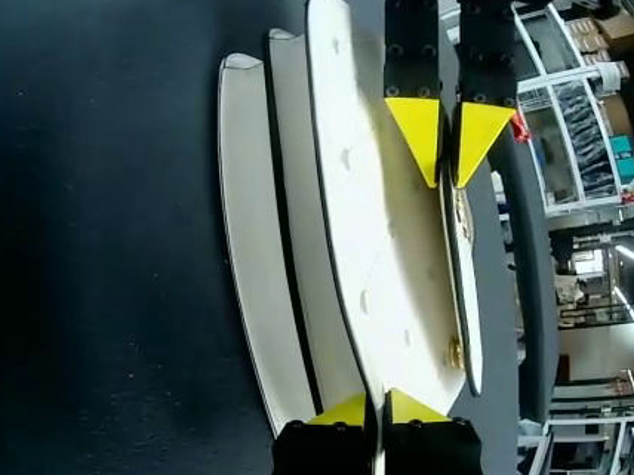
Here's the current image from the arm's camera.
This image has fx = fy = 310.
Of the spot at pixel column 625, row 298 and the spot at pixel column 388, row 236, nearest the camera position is the spot at pixel column 388, row 236.
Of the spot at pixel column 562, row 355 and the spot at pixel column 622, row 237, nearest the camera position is the spot at pixel column 622, row 237.
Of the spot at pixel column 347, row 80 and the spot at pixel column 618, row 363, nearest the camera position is the spot at pixel column 347, row 80.
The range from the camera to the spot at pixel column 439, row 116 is 0.11m.
